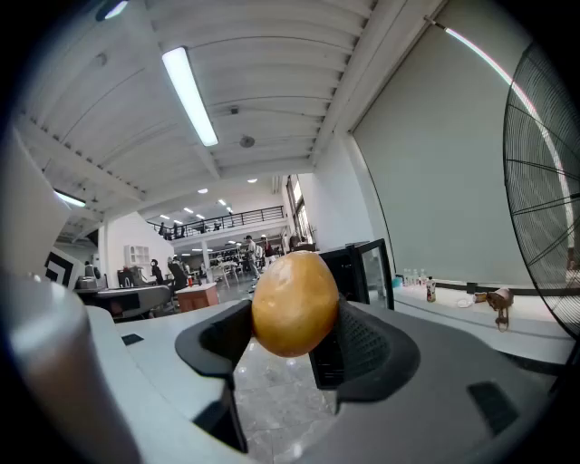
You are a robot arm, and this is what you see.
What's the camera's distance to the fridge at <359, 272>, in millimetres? 667 millimetres
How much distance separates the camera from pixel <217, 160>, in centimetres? 231.5 centimetres
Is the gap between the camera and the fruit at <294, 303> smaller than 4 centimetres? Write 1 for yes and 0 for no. 0
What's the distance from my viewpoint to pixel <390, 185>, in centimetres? 144.7 centimetres
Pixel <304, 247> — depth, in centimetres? 300.2 centimetres
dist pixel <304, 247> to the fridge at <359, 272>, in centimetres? 233.8 centimetres
